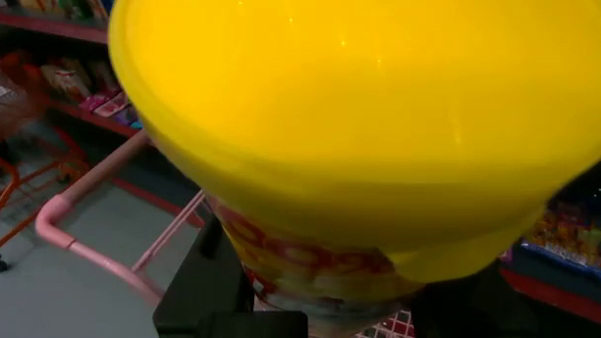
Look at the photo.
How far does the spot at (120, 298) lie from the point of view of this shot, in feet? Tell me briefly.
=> The spot at (120, 298) has a depth from the camera of 4.2 feet.
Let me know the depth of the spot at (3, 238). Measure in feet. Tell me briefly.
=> From where the picture was taken, the spot at (3, 238) is about 4.8 feet away.
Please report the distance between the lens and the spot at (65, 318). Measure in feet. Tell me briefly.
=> The z-distance from the camera to the spot at (65, 318) is 4.1 feet.
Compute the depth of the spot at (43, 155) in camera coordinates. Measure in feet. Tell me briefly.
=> The spot at (43, 155) lies at roughly 6.6 feet from the camera.
